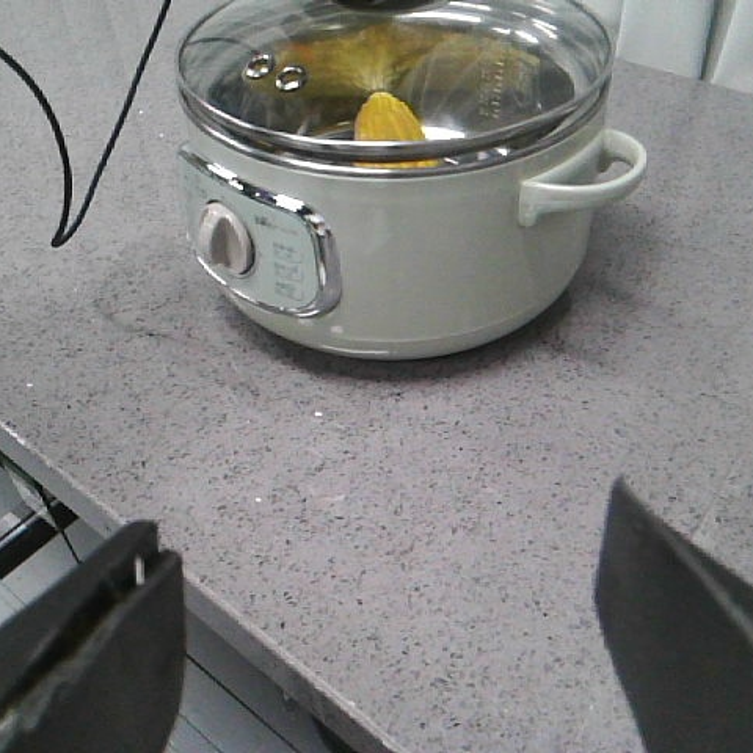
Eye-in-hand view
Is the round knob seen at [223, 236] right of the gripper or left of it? left
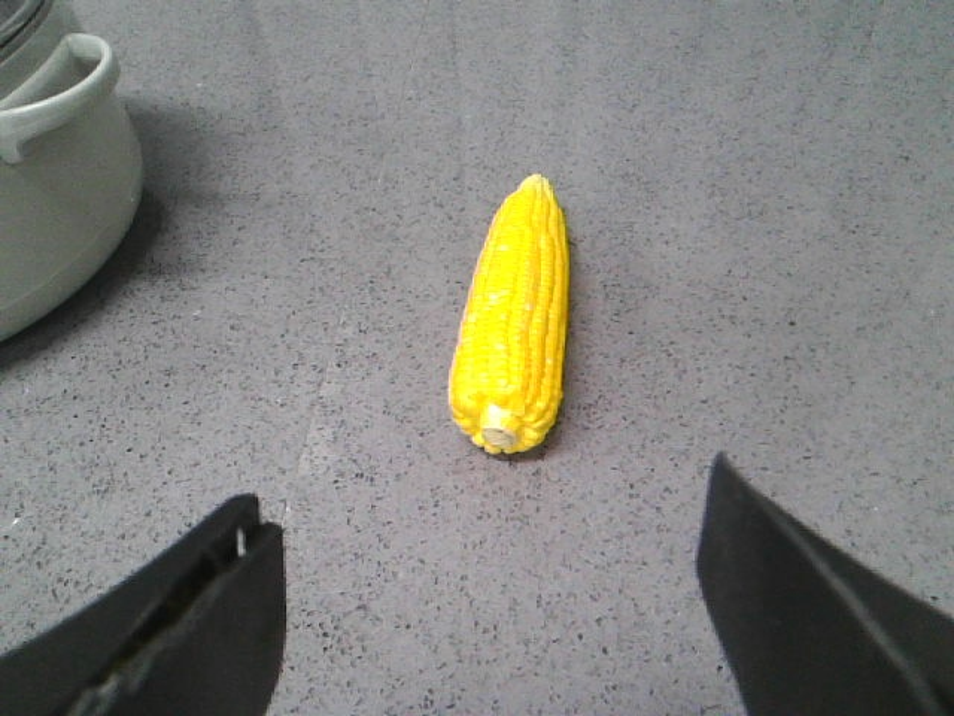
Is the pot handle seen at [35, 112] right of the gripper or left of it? left
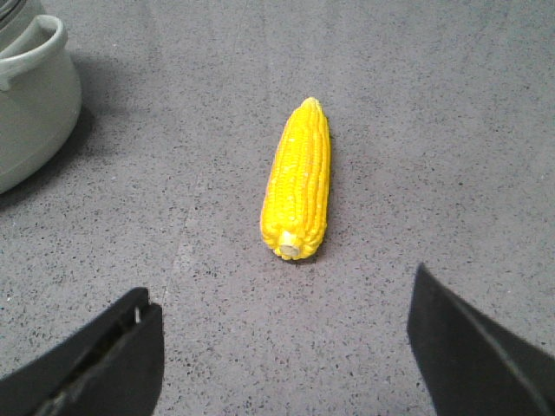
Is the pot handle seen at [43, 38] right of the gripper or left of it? left
